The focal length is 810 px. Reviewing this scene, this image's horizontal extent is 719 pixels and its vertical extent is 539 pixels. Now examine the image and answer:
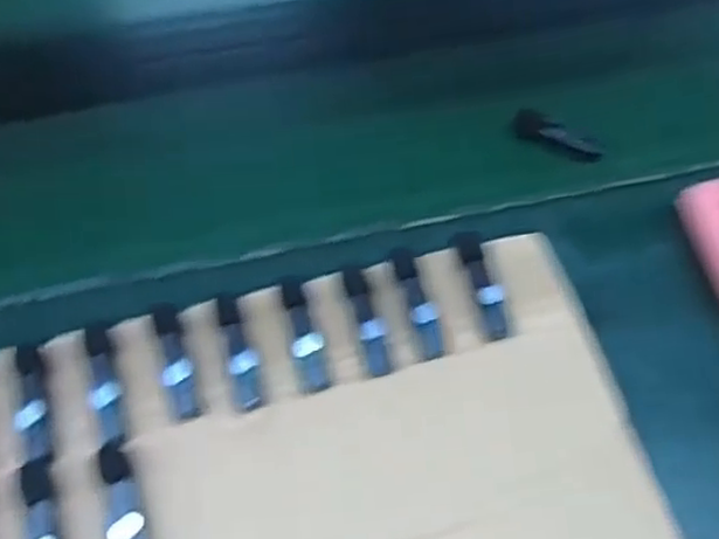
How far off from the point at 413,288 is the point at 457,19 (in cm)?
88.2

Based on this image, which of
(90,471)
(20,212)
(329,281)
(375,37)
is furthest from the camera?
(375,37)

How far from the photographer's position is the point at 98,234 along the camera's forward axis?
692 mm

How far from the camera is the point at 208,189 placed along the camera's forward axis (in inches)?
29.91

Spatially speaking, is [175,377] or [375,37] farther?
[375,37]

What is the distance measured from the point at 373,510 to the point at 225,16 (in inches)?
40.24

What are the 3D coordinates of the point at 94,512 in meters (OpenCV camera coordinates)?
(-0.125, 0.115, 0.382)

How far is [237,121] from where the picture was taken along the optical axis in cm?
77.7

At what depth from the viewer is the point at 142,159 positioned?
74.1cm

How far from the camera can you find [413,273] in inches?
17.63

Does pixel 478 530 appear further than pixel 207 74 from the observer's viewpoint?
No

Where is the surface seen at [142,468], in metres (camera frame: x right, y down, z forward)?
(-0.106, 0.097, 0.395)

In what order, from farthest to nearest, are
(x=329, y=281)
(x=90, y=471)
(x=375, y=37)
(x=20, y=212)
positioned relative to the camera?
(x=375, y=37) > (x=20, y=212) > (x=329, y=281) > (x=90, y=471)

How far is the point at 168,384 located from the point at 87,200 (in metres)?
0.342

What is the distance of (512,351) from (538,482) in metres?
0.068

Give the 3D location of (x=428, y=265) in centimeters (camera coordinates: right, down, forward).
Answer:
(3.8, -0.2, 45.0)

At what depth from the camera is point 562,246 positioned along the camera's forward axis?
1.779 ft

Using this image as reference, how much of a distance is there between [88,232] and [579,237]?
40.4cm

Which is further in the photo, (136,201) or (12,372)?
(136,201)

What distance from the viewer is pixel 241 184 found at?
2.532 feet

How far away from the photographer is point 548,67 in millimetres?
815

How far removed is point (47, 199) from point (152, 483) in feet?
1.203

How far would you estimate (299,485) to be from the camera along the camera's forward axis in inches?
16.09
